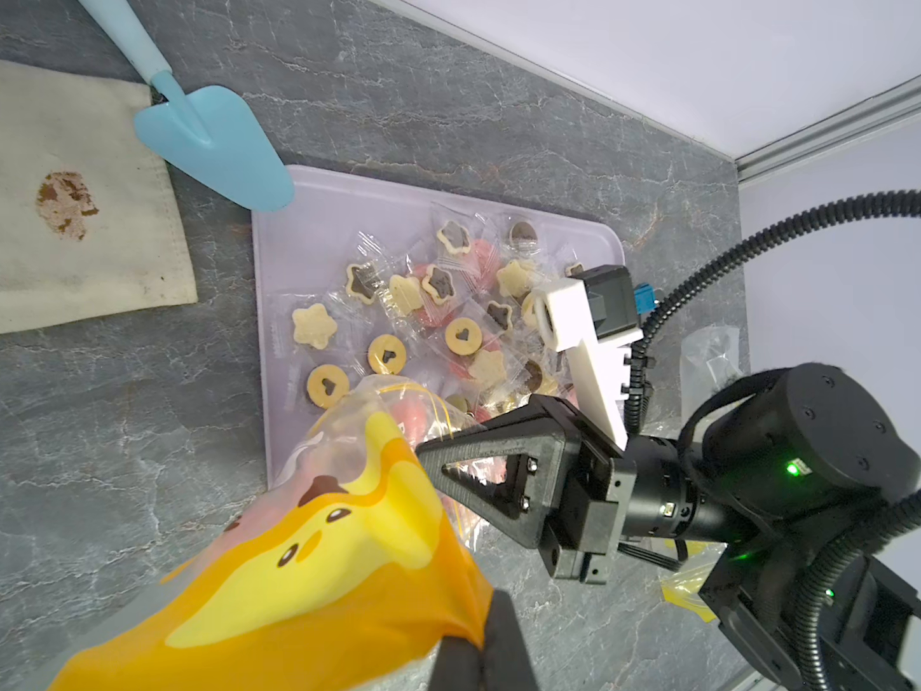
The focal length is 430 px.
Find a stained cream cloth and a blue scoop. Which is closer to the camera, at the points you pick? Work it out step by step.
Stained cream cloth: at (19, 226), depth ~ 23.2 cm
Blue scoop: at (201, 131), depth ~ 27.8 cm
Compare the depths: 23.2 < 27.8
Answer: stained cream cloth
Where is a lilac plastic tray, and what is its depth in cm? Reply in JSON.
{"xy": [303, 236], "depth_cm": 30.6}
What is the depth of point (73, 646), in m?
0.240
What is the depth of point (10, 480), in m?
0.231
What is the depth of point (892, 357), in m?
0.566
